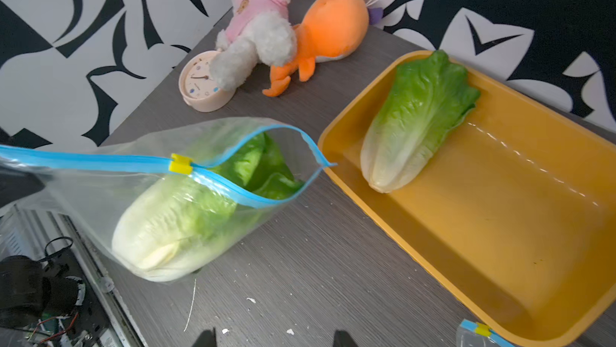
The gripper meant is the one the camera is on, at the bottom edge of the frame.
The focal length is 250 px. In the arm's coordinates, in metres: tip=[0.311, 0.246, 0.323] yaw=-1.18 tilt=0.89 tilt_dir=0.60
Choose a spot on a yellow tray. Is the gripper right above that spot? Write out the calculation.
Yellow tray: at (525, 216)
Spot straight below the gripper: (334, 320)
Gap right in the image ≈ 0.263 m
Gap up in the image ≈ 0.125 m
Image right, in the arm's axes = (cos(yaw), sin(yaw)) = (cos(-1.18), sin(-1.18)) = (0.381, -0.925)
Image up, in the arm's axes = (-sin(yaw), cos(yaw)) = (0.925, 0.381)
Move = gap right * image right + gap up * image up = 0.263 * (0.381, -0.925) + 0.125 * (0.925, 0.381) = (0.216, -0.196) m
New position = tip + move = (0.311, 0.246) + (0.216, -0.196) = (0.527, 0.050) m
Distance to move = sqrt(0.216^2 + (-0.196)^2) = 0.292 m
Lined up (within 0.02 m)? 0.292 >= 0.02, so no
